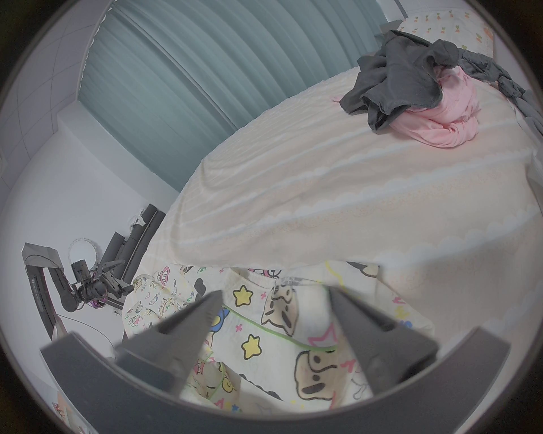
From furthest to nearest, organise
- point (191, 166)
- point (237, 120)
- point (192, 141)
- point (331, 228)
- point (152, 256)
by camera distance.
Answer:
point (191, 166)
point (192, 141)
point (237, 120)
point (152, 256)
point (331, 228)

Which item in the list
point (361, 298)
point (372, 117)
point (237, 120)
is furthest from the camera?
point (237, 120)

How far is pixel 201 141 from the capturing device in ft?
4.89

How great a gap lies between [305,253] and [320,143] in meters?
0.22

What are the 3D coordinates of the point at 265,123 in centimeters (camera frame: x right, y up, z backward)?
(-2.9, 47.1, -65.9)

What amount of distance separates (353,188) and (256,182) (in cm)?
20.9

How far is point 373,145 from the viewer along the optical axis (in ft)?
0.59

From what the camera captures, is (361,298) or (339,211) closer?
(361,298)

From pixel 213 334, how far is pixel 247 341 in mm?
48

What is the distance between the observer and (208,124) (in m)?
1.32

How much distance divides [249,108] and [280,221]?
142.8 cm

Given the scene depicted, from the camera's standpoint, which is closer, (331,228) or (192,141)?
(331,228)

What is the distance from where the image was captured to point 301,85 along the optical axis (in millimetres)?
947

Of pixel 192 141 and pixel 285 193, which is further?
pixel 192 141

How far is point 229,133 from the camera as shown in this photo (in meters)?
1.40

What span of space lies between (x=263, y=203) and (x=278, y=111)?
2.236 feet

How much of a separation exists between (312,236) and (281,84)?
1.40 m

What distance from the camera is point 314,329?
7.6cm

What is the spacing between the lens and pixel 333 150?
0.23 m

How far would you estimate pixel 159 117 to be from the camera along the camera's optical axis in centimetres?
121.0

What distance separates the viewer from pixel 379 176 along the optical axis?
14.8cm

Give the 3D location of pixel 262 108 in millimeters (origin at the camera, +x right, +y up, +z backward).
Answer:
(-82, 1008, -1162)

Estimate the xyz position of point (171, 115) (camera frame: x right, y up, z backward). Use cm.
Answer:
(-109.6, 111.4, -121.1)
